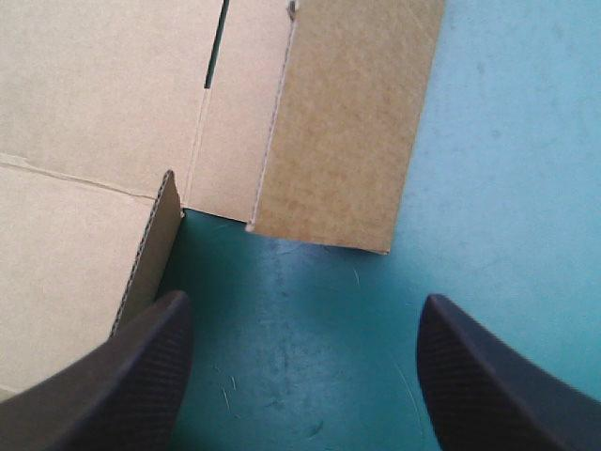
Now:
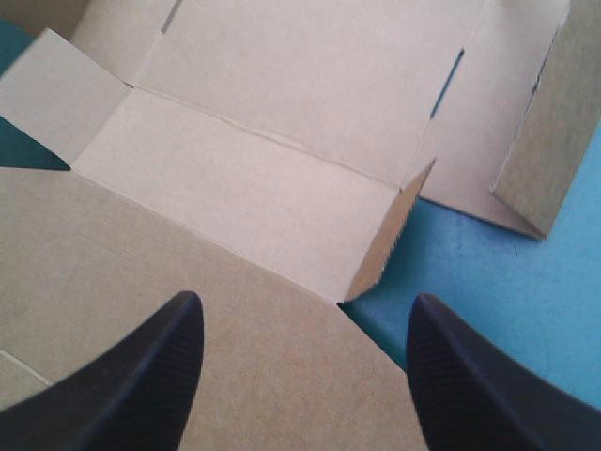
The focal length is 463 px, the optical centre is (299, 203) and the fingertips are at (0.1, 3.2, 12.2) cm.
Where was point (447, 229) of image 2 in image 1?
[260, 258]
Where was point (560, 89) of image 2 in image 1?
[352, 7]
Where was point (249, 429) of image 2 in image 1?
out of view
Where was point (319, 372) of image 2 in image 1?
out of view
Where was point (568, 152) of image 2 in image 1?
[392, 119]
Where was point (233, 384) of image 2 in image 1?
out of view
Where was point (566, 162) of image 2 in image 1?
[393, 133]
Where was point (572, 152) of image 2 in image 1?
[399, 117]
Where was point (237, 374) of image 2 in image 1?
out of view
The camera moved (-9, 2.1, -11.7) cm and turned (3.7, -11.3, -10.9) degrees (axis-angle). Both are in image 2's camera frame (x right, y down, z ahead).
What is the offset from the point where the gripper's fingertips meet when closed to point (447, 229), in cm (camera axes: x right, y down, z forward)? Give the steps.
Same point in image 1: (260, 258)
Lens distortion: small
Without the rotation = (260, 258) rotated by (-3.7, 11.3, 10.9) degrees = (338, 289)
Disparity in x = 338 − 447 = -109 px
Pixels from centre = 338 − 299 = 39 px
Depth = (focal length × move right − pixels from centre × move ahead) ÷ disparity = (463 × (-9) − 39 × (-11.7)) ÷ (-109) = (-4167 − (-456.3)) ÷ (-109) = -3710.7 ÷ (-109) = 34.0 cm
Right of the camera = (x − centre x) × depth ÷ focal length = (447 − 299) × 34.0 ÷ 463 = 10.9 cm
Down from the camera = (y − centre y) × depth ÷ focal length = (229 − 203) × 34.0 ÷ 463 = 1.9 cm
Offset = (right, down, depth) − fingertips = (10.9, 1.9, 34.0) − (0.1, 3.2, 12.2) = (10.8, -1.3, 21.8) cm
Would closing now pinch that exact spot? no
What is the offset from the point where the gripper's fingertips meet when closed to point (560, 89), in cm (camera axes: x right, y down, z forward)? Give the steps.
Same point in image 1: (352, 7)
Lens distortion: small
Without the rotation = (352, 7) rotated by (-3.7, 11.3, 10.9) degrees = (480, 55)
Disparity in x = 480 − 560 = -80 px
Pixels from centre = 480 − 299 = 181 px
Depth = (focal length × move right − pixels from centre × move ahead) ÷ disparity = (463 × (-9) − 181 × (-11.7)) ÷ (-80) = (-4167 − (-2117.7)) ÷ (-80) = -2049.3 ÷ (-80) = 25.6 cm
Right of the camera ≈ 14.2 cm
Down from the camera ≈ -6.2 cm
Offset = (right, down, depth) − fingertips = (14.2, -6.2, 25.6) − (0.1, 3.2, 12.2) = (14.1, -9.4, 13.4) cm
Would closing now pinch that exact spot? no
